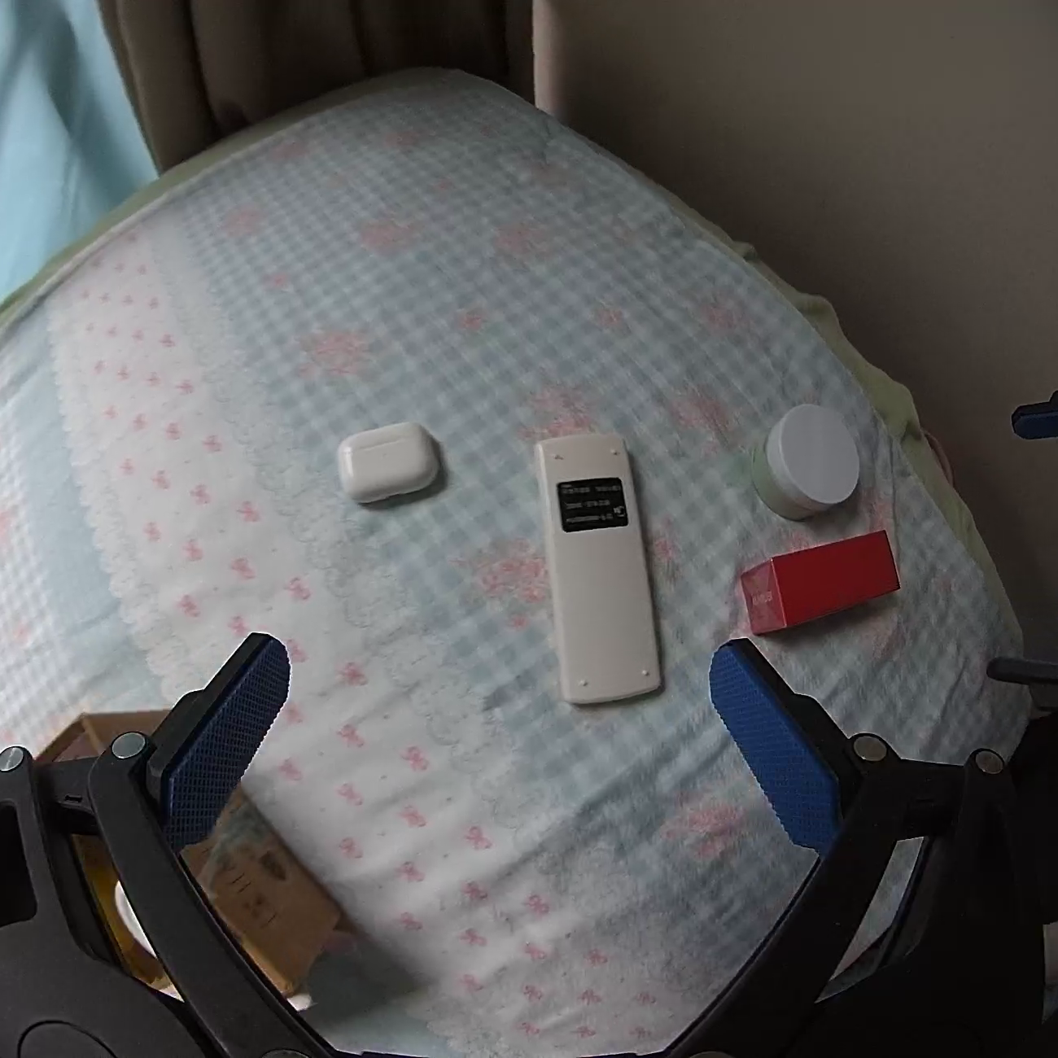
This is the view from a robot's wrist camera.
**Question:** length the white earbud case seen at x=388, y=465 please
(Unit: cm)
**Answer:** 7.0 centimetres.

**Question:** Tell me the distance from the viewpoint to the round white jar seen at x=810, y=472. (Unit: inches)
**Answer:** Somewhere near 11.5 inches.

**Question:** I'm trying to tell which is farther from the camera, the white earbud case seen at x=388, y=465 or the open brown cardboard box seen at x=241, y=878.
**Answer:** I'd go with the white earbud case.

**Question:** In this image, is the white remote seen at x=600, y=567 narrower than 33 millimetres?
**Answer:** No

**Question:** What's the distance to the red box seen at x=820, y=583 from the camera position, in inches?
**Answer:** Looks like 10.4 inches.

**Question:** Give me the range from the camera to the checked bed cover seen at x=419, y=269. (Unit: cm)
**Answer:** The depth is 39.3 centimetres.

